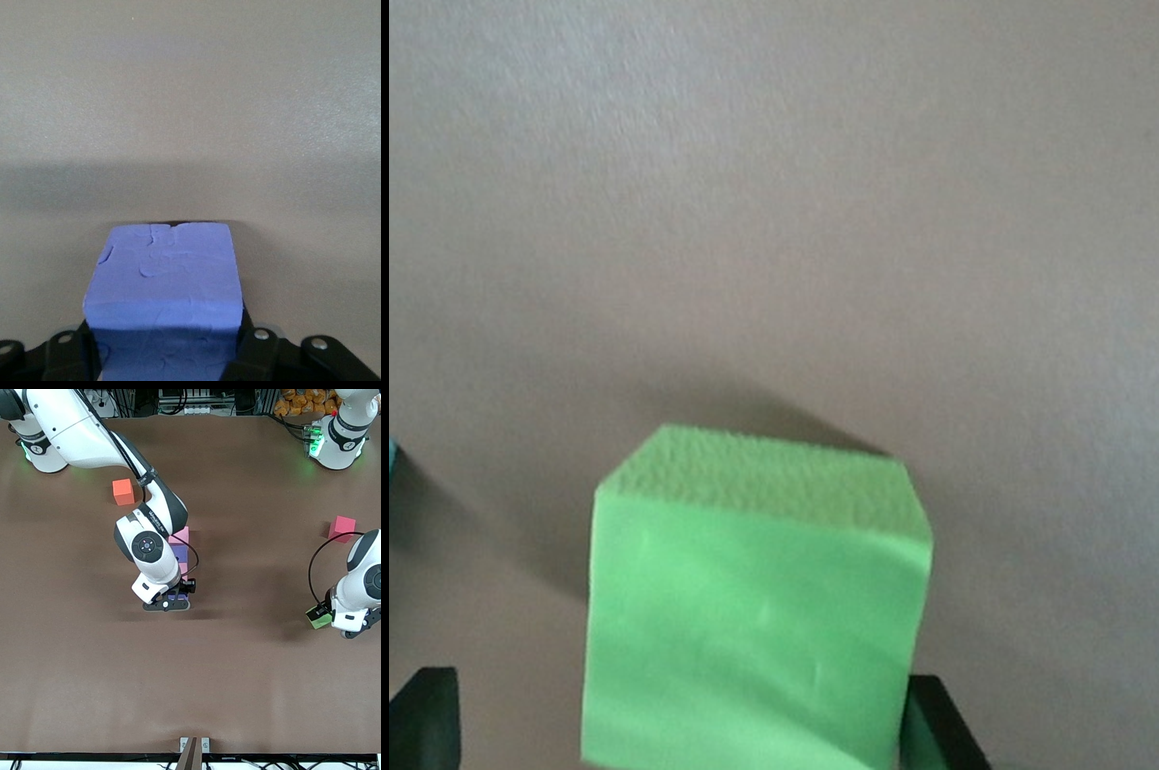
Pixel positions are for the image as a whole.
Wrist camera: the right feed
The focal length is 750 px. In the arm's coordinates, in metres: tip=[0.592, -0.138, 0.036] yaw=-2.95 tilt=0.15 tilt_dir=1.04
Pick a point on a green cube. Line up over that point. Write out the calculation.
Green cube: pixel (757, 624)
Where the gripper would land: (680, 711)
Error right in the image ~ 0.018 m
Error up in the image ~ 0.032 m
Image right, in the arm's axes = (cos(yaw), sin(yaw)) = (cos(-2.95), sin(-2.95)) = (-0.982, -0.190)
Image up, in the arm's axes = (-sin(yaw), cos(yaw)) = (0.190, -0.982)
Move = error right * image right + error up * image up = 0.018 * (-0.982, -0.190) + 0.032 * (0.190, -0.982) = (-0.012, -0.035) m
Goal = tip + move = (0.592, -0.138) + (-0.012, -0.035) = (0.580, -0.173) m
Distance to move = sqrt((-0.012)**2 + (-0.035)**2) = 0.037 m
Lined up before moving (within 0.02 m)? 0.037 >= 0.02, so no
